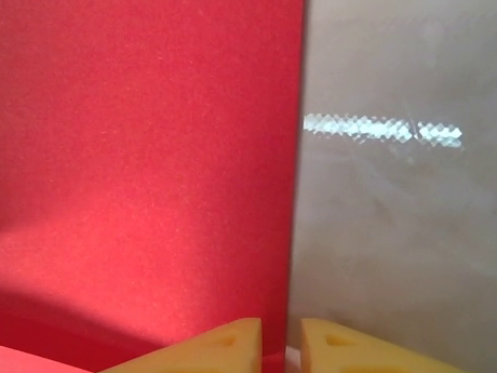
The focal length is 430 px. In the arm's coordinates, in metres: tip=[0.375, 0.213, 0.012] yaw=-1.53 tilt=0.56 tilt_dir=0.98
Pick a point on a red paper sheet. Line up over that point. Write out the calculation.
Red paper sheet: pixel (118, 51)
Going straight down, the gripper lands at: (286, 334)
Error right in the picture ≈ -0.040 m
Error up in the picture ≈ 0.064 m
Picture right, in the arm's axes = (cos(yaw), sin(yaw)) = (cos(-1.53), sin(-1.53)) = (0.041, -0.999)
Picture up, in the arm's axes = (-sin(yaw), cos(yaw)) = (0.999, 0.041)
Move = error right · picture right + error up · picture up = -0.040 · (0.041, -0.999) + 0.064 · (0.999, 0.041) = (0.062, 0.043) m
Target = tip + move = (0.375, 0.213) + (0.062, 0.043) = (0.437, 0.256) m
Length of the move = √(0.062² + 0.043²) = 0.075 m
Lined up already (within 0.02 m)? 0.075 ≥ 0.02, so no
